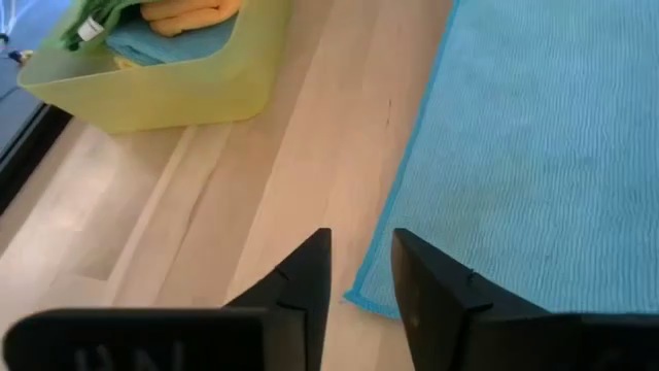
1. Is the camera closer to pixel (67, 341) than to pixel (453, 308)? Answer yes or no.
Yes
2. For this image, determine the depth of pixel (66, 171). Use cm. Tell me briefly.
Roughly 28.6 cm.
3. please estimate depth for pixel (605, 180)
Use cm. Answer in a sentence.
Its depth is about 17.4 cm.
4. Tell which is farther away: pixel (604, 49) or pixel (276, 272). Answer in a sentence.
That's pixel (604, 49).
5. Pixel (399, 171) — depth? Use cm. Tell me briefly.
Close to 20.6 cm.
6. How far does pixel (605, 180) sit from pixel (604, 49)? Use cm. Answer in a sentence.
They're about 10.1 cm apart.
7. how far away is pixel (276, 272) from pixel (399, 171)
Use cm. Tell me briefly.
Approximately 14.6 cm.
